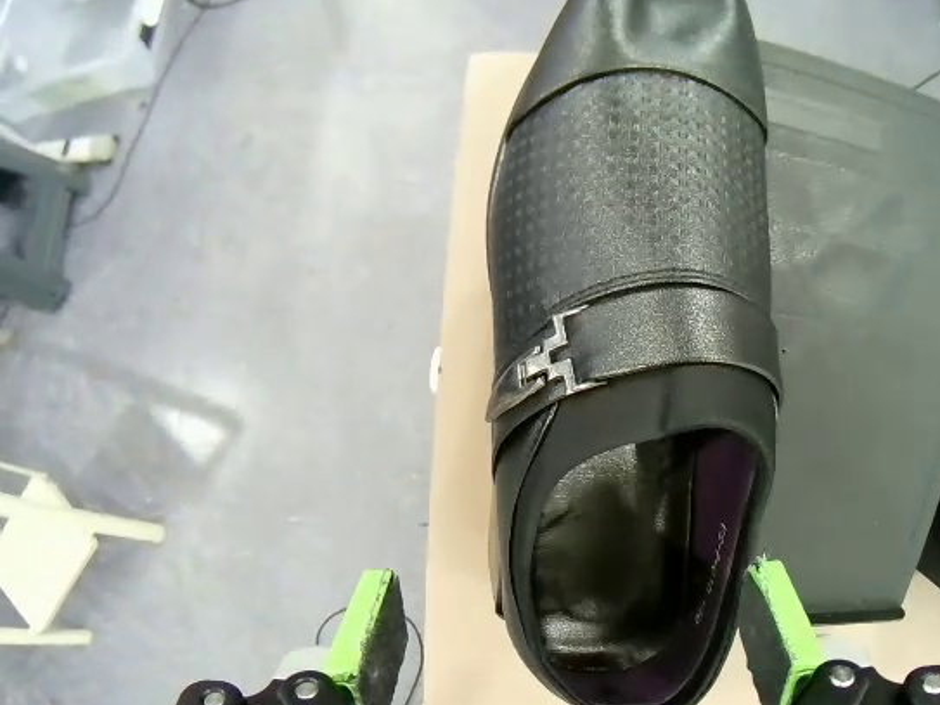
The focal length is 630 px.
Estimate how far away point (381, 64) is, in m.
1.14
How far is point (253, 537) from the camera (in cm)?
113.4
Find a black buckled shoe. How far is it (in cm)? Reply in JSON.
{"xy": [636, 388], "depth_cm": 14.9}
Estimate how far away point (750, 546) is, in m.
0.17
